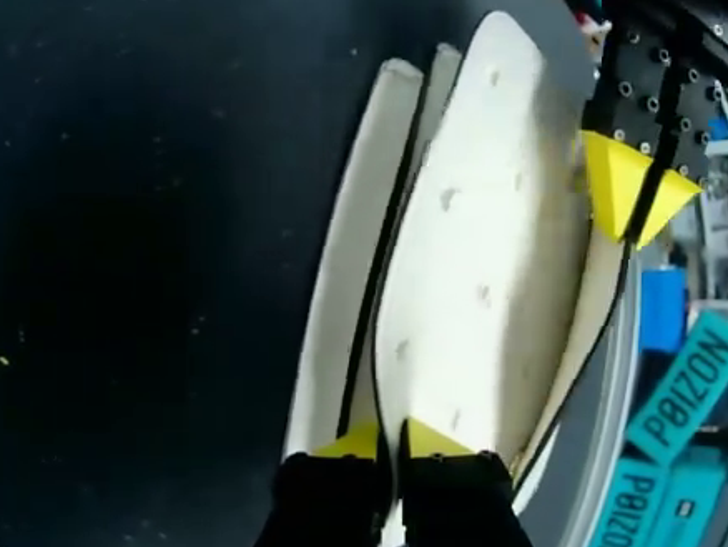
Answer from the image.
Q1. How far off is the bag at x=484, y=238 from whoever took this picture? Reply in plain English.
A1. Roughly 127mm from the viewpoint.

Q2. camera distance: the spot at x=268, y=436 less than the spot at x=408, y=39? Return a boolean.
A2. true

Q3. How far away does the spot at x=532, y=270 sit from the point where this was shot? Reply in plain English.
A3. It's about 142mm away.

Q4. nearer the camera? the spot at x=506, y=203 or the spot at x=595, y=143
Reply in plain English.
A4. Closer: the spot at x=595, y=143

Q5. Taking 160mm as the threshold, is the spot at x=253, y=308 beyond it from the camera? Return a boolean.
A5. false

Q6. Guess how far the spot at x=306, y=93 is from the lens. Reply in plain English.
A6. I'd estimate 123mm.

